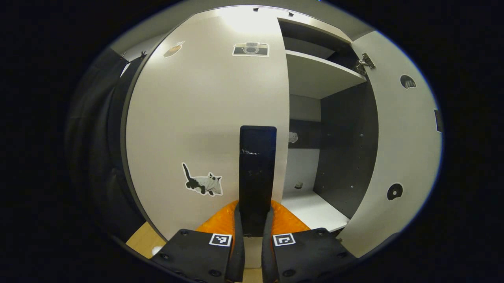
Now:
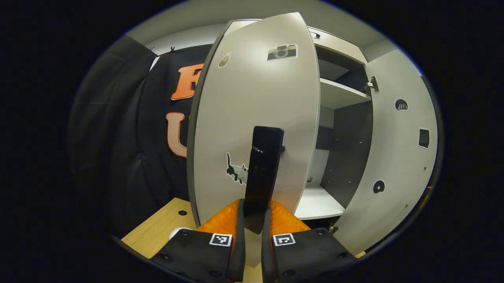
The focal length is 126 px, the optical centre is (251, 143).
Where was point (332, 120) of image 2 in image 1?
[318, 112]
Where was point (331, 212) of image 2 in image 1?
[332, 224]
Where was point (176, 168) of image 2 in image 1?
hidden
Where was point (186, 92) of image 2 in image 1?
hidden
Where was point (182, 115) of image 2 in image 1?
hidden
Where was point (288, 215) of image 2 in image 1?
on the gripper
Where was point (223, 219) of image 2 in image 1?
on the gripper
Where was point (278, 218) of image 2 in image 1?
on the gripper
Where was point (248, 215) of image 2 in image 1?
on the gripper
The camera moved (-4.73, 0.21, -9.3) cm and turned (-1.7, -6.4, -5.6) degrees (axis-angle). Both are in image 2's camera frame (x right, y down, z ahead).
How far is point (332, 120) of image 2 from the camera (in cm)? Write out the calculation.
Same point in image 1: (318, 112)
Lens distortion: too large to triangulate
Depth ≈ 46.0 cm
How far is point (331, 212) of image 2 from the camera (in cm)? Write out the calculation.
Same point in image 1: (332, 224)
Lens distortion: too large to triangulate
Depth ≈ 25.2 cm
